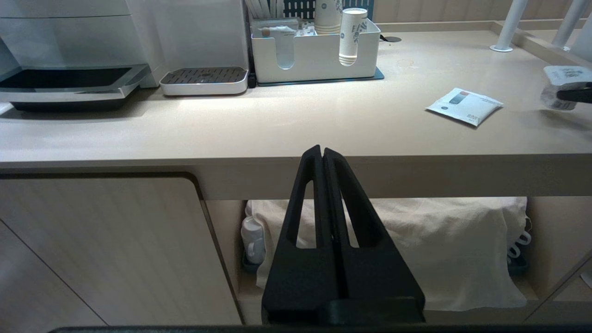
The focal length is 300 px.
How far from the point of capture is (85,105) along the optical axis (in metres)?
0.612

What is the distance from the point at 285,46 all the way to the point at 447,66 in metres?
0.413

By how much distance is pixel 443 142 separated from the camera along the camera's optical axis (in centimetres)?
50.0

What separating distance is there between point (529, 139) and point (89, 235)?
83.8 centimetres

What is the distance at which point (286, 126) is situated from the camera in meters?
0.551

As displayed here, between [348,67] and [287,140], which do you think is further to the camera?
[348,67]

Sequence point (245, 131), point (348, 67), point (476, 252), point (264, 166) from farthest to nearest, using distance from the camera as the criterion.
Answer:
point (476, 252)
point (348, 67)
point (245, 131)
point (264, 166)

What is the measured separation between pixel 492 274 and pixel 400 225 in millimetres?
267

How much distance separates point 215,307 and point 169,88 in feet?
1.865

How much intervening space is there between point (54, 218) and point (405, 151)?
2.184 ft

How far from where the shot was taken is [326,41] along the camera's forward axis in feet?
2.112

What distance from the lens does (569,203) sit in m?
0.697

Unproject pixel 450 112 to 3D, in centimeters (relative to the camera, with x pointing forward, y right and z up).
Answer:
(56.3, 28.6, 11.2)

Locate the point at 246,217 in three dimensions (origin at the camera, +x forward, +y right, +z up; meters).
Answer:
(0.879, -0.145, -0.130)

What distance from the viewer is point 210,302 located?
0.794 metres

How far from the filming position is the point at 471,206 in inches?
30.10

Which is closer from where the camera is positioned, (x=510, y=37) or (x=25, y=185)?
(x=25, y=185)

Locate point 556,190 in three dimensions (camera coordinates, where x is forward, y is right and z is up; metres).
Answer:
(0.517, 0.443, -0.031)

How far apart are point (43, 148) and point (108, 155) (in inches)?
5.19

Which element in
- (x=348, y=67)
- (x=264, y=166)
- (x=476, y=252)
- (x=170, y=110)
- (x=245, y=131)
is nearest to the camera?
(x=264, y=166)

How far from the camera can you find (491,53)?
81.5 centimetres

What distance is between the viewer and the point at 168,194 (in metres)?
0.527

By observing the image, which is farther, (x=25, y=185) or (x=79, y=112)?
(x=79, y=112)
